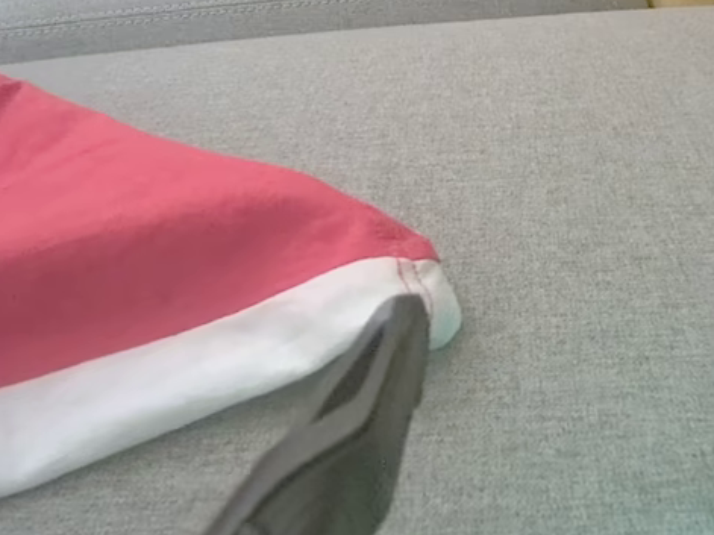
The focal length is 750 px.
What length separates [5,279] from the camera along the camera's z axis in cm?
18.8

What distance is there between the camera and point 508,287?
19.2 centimetres

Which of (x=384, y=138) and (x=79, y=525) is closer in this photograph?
(x=79, y=525)

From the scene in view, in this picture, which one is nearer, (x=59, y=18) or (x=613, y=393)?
(x=613, y=393)

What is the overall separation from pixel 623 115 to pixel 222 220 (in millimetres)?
144

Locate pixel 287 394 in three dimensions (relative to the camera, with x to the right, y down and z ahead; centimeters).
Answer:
(-1.5, 2.9, 18.1)

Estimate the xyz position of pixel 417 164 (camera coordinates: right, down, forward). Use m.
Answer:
(0.019, -0.033, 0.245)

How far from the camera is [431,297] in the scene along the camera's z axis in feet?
0.57

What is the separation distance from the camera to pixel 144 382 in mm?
185

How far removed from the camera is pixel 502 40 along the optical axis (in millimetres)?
334

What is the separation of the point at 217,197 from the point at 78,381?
5.1cm

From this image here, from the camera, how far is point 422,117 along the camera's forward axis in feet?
0.89

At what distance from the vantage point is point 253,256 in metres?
0.18

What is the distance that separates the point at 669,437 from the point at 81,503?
0.12 m

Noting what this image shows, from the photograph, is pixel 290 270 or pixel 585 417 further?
pixel 290 270

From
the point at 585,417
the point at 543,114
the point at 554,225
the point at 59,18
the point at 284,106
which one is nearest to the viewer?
the point at 585,417

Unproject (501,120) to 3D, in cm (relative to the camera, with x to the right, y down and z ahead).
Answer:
(5.0, -5.2, 26.0)

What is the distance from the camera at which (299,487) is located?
0.266 feet

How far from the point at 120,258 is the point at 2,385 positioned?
4.0 cm

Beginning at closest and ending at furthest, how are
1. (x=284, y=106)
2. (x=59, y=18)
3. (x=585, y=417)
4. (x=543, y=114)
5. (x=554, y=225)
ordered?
(x=585, y=417)
(x=554, y=225)
(x=543, y=114)
(x=284, y=106)
(x=59, y=18)

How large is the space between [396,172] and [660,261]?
92 millimetres

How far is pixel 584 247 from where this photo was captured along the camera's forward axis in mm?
197

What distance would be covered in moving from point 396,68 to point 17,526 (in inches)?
8.36
